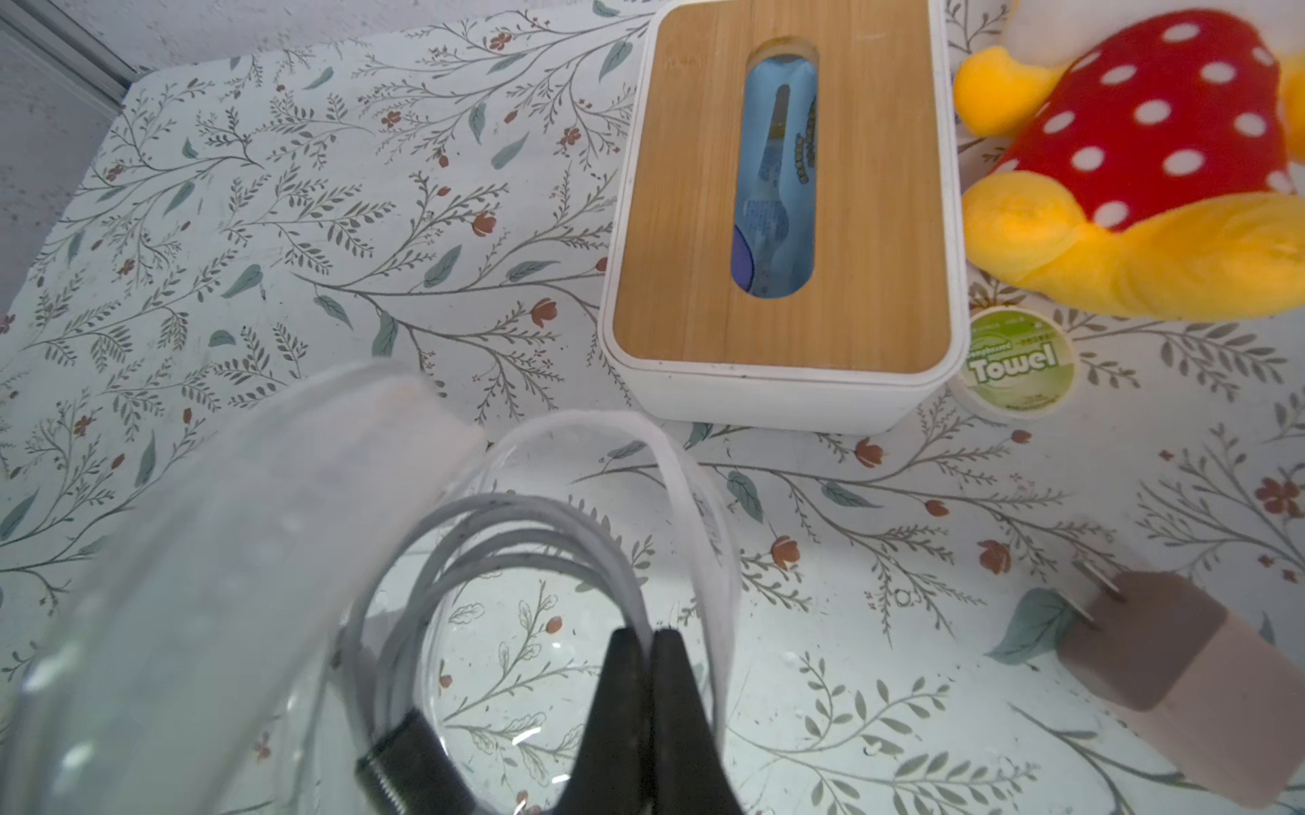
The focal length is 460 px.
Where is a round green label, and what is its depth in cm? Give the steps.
Pixel: (1017, 371)
Endpoints: (1010, 411), (1030, 313)
Apparent size = √((1030 − 1010)² + (411 − 313)²) = 100 px
Actual size ≈ 4.1 cm
Depth = focal length × actual size / apparent size = 460 × 4.1 / 100 = 18.9 cm
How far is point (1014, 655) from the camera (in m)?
0.17
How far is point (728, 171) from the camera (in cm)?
18.3
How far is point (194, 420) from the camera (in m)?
0.28
